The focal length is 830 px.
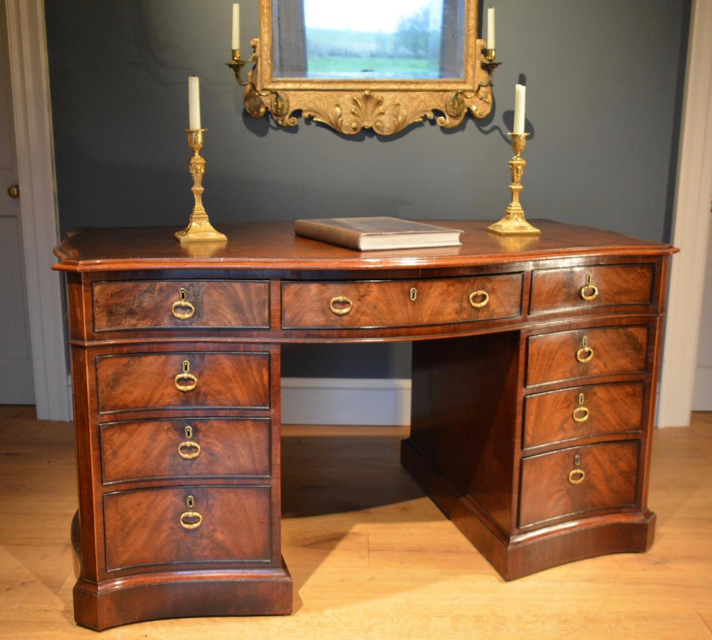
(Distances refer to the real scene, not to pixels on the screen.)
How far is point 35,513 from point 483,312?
1.54 metres

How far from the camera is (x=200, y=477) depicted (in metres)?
2.00

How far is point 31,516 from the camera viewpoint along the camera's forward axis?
2.55 meters

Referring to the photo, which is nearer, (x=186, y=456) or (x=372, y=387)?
(x=186, y=456)

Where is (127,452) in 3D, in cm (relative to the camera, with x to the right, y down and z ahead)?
(-54, 31, 195)

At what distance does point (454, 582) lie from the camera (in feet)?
7.27

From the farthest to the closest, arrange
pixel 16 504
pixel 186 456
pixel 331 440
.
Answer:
pixel 331 440, pixel 16 504, pixel 186 456

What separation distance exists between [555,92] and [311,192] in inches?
39.0

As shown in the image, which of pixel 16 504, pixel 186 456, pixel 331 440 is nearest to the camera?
pixel 186 456

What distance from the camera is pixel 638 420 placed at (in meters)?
2.35

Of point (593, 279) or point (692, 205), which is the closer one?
point (593, 279)

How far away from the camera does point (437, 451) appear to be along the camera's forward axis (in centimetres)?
268

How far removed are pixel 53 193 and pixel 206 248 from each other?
1.37 metres

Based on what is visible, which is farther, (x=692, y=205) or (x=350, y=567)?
(x=692, y=205)

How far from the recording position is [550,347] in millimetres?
2186

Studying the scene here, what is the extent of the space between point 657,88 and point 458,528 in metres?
1.83

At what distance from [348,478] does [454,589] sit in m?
0.75

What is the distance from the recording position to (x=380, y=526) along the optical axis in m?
2.53

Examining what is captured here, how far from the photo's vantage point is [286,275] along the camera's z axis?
6.23 ft

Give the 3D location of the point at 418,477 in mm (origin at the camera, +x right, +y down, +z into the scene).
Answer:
(214, 537, 2832)

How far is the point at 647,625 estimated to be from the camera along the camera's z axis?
2029 millimetres

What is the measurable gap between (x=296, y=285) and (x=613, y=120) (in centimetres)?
181

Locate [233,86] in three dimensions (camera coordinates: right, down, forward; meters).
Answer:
(-0.45, -0.85, 3.03)
